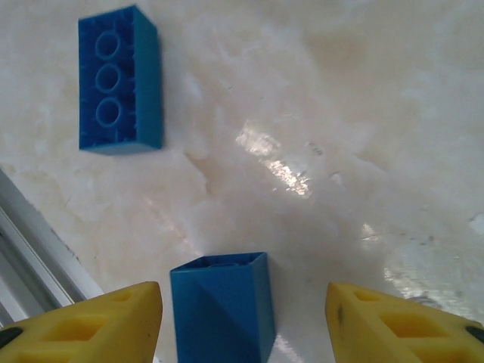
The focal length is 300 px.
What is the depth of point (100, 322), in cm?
7.0
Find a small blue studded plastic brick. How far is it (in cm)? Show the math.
Pixel: (119, 63)
Edge pixels: (79, 80), (160, 79)
Size in pixels = √((160 − 79)² + (80 − 79)²) = 81 px
Physical size ≈ 3.7 cm
Distance = focal length × physical size ÷ size in pixels = 300 × 3.7 ÷ 81 = 13.7 cm
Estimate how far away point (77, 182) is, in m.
0.163
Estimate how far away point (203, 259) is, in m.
0.138
